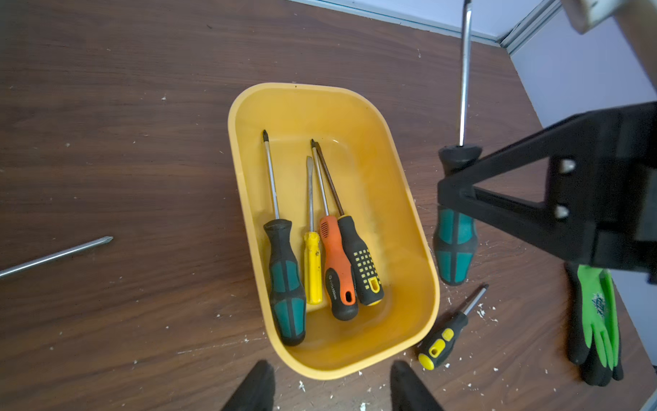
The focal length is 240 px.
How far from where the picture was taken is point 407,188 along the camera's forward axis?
25.7 cm

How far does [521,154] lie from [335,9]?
0.424 m

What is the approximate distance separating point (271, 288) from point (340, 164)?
167 mm

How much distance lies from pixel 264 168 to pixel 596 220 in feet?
0.851

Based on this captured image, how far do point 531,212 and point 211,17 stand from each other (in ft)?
1.314

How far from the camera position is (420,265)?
244 millimetres

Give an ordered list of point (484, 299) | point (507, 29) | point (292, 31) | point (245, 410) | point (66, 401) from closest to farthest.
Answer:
point (245, 410) → point (66, 401) → point (484, 299) → point (292, 31) → point (507, 29)

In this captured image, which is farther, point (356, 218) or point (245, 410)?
point (356, 218)

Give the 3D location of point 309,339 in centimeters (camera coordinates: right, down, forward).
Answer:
(-1.8, 12.2, 22.7)

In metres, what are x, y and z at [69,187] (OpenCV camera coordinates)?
(-0.223, -0.014, 0.211)

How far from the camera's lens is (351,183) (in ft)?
1.023

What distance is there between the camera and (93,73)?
0.254 metres

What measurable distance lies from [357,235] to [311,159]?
105mm

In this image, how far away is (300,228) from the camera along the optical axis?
267 millimetres

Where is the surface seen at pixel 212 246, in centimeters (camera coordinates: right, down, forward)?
(-11.2, 3.8, 23.3)

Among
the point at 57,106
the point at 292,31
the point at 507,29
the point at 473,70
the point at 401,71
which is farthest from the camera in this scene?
the point at 507,29

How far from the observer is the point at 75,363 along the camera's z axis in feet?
0.567

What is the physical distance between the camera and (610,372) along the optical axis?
34.2cm

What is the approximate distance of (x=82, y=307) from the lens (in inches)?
7.31

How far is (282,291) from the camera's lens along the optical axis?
0.210 meters

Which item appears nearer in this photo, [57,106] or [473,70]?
[57,106]

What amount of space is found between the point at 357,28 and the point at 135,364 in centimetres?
51.6
